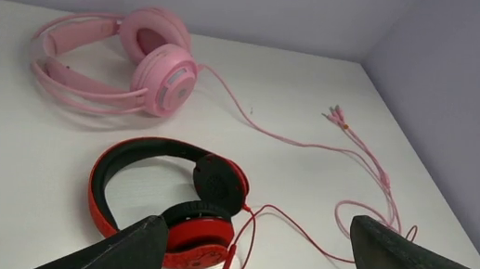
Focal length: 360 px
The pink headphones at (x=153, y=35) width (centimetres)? The span of the pink headphones at (x=153, y=35) from edge to edge is 18.6 centimetres.
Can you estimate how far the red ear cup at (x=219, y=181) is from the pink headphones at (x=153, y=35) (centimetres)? The Euclidean distance from the pink headphones at (x=153, y=35) to the red ear cup at (x=219, y=181) measures 24.3 centimetres.
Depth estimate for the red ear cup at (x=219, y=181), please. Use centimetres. In camera coordinates, the red ear cup at (x=219, y=181) has a depth of 46.6 centimetres.
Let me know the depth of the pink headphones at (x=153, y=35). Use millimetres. The z-distance from the camera to the pink headphones at (x=153, y=35) is 524 millimetres.
